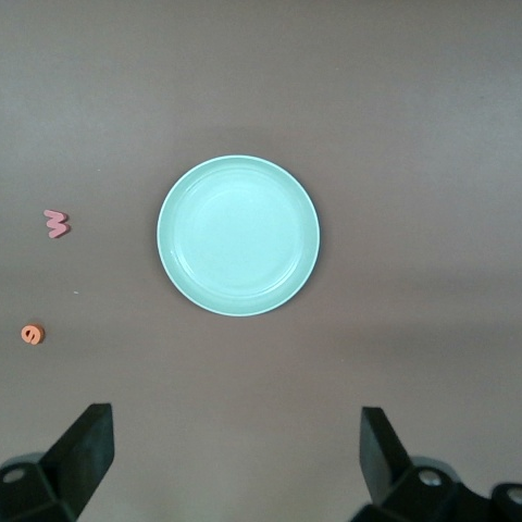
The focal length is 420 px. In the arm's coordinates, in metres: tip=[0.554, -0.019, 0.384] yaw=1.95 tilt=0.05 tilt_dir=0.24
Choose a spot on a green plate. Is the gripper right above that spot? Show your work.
Green plate: at (239, 235)
Where the gripper would land: (258, 261)
Gap right in the image ≈ -0.023 m
Gap up in the image ≈ 0.034 m
Image right, in the arm's axes = (cos(yaw), sin(yaw)) = (cos(1.95), sin(1.95)) = (-0.370, 0.929)
Image up, in the arm's axes = (-sin(yaw), cos(yaw)) = (-0.929, -0.370)
Move = gap right × image right + gap up × image up = -0.023 × (-0.370, 0.929) + 0.034 × (-0.929, -0.370) = (-0.023, -0.034) m
New position = tip + move = (0.554, -0.019) + (-0.023, -0.034) = (0.531, -0.053) m
Length of the move = √((-0.023)² + (-0.034)²) = 0.041 m
Lined up (within 0.02 m)? 0.041 ≥ 0.02, so no
